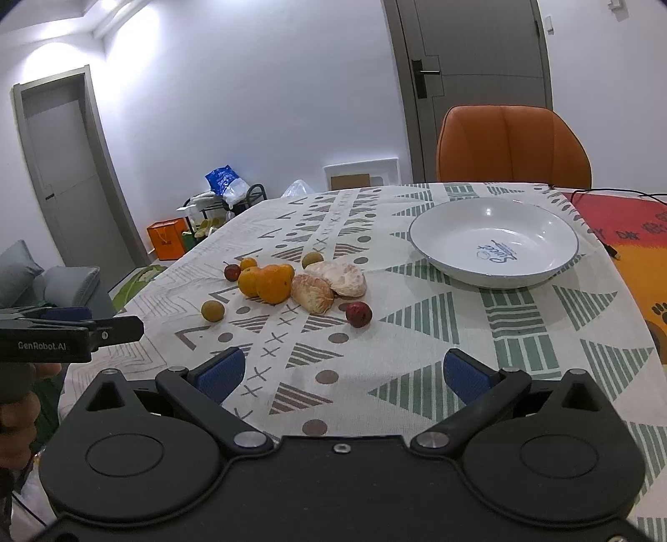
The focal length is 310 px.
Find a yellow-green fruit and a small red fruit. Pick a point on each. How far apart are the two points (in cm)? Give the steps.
Yellow-green fruit: pixel (211, 309), depth ≈ 33.6 cm
Small red fruit: pixel (357, 313), depth ≈ 28.6 cm
Offset in the image plane ≈ 16.4 cm
Depth offset = 33.6 − 28.6 = 5.0 cm
Distance = √(offset in the image plane² + depth offset²) = √(16.4² + 5.0²) = 17.1 cm
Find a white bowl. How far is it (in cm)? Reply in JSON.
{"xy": [485, 242], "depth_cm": 37.2}
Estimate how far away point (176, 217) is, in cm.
234.1
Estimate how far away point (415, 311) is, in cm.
29.3
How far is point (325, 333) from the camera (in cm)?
29.2
